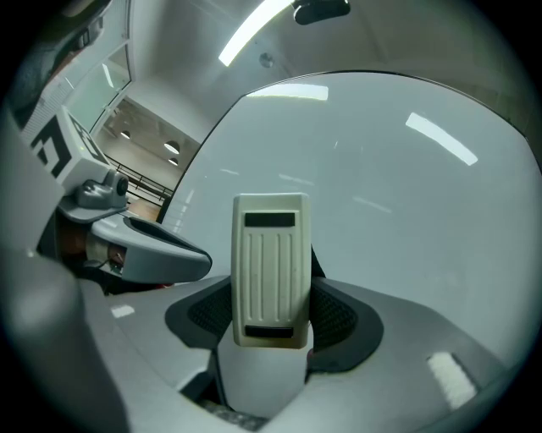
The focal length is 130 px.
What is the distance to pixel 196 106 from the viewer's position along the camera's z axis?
195.4 cm

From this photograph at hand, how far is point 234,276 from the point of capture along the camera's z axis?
0.244 feet

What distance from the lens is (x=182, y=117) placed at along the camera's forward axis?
185.8 centimetres

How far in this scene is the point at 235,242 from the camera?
0.08m

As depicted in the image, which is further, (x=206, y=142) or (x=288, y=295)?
(x=206, y=142)

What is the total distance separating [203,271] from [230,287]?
61 millimetres

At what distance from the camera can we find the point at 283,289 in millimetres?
69

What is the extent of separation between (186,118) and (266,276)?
3184 mm

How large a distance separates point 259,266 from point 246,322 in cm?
3.9

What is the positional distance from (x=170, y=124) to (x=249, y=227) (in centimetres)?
309.8

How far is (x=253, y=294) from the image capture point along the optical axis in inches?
2.76

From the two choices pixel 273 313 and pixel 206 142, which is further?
pixel 206 142

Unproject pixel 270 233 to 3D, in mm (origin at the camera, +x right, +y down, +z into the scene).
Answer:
(-1, 12, 77)

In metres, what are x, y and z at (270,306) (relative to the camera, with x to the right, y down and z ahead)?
(-0.001, 0.055, 0.068)

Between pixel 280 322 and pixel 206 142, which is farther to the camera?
pixel 206 142

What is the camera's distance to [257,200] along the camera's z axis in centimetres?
8.2

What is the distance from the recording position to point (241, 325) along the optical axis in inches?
2.66
